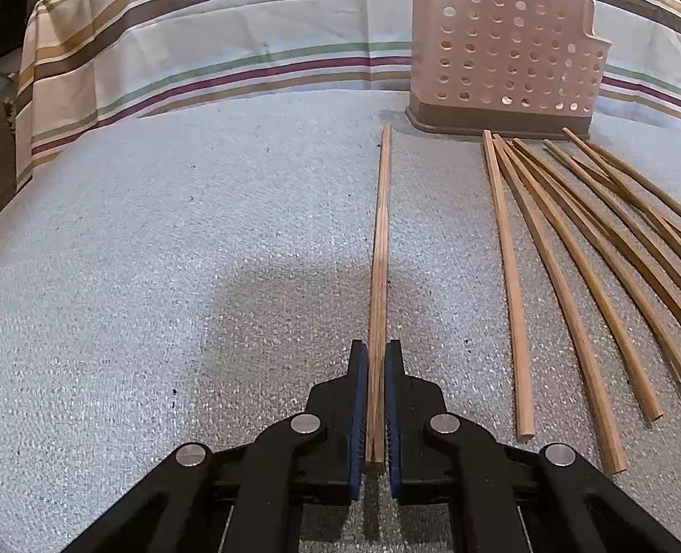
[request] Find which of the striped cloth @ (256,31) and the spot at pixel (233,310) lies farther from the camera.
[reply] the striped cloth @ (256,31)
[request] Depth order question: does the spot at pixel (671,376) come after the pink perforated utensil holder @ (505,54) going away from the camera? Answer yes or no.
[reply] no
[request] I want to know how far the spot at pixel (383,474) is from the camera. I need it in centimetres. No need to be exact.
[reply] 10 centimetres
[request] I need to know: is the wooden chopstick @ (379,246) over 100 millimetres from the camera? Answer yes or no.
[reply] yes
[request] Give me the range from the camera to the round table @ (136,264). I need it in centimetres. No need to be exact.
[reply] 18 centimetres
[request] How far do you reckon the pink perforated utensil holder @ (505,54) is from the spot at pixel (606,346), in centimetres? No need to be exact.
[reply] 24 centimetres
